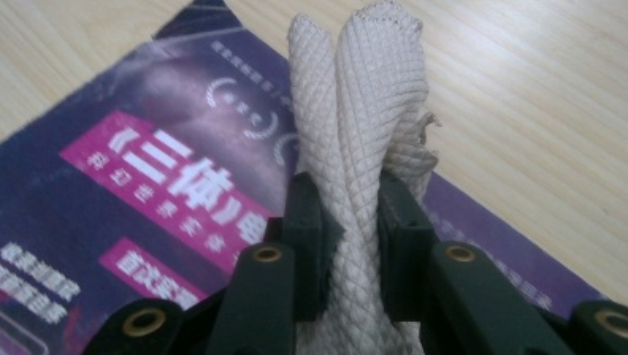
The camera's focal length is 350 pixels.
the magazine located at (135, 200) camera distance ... 4.4 inches
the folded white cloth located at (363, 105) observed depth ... 3.6 inches
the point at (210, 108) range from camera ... 5.0 inches
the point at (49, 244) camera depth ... 4.1 inches
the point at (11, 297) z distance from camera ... 3.8 inches
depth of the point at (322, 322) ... 3.1 inches
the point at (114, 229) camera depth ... 4.2 inches
